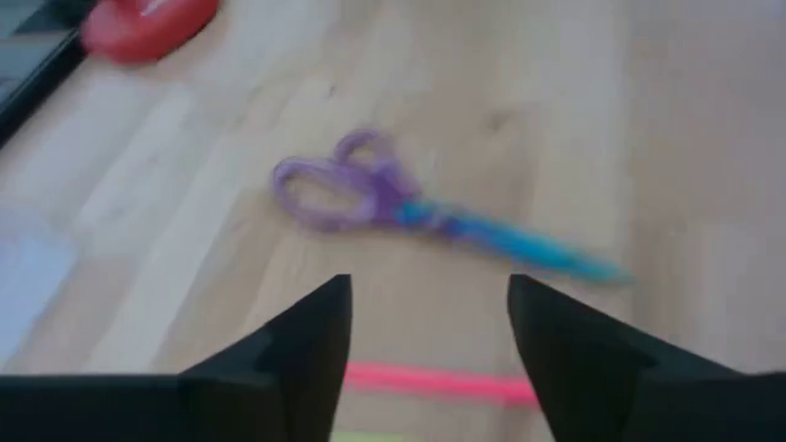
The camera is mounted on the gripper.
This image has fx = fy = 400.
<question>In the camera on the hand, the pink pen at x=430, y=381 is how much up or down from the gripper center line?
A) down by 7.2 centimetres
B) up by 7.2 centimetres</question>
<answer>A</answer>
<question>What forward advance puts the fingertips level with the pink pen at x=430, y=381?
A) 8.5 centimetres
B) 2.6 centimetres
C) 4.7 centimetres
D) 1.5 centimetres</question>
<answer>C</answer>
